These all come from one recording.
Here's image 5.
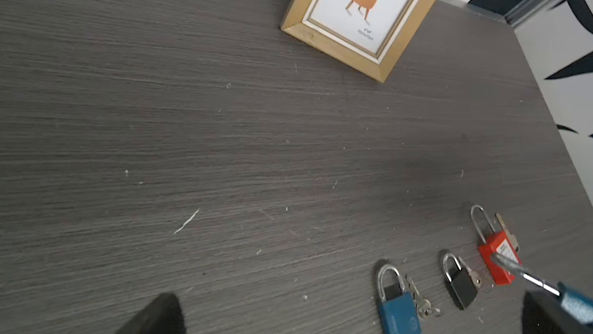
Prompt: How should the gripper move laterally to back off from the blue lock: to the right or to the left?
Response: left

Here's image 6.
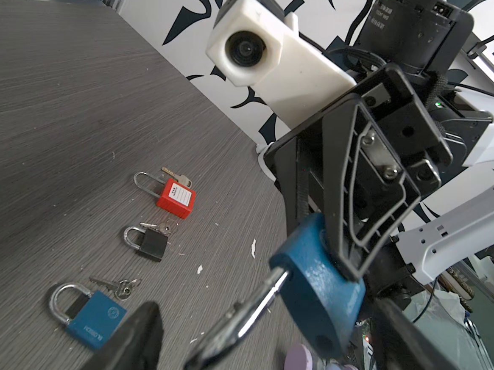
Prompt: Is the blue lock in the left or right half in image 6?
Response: left

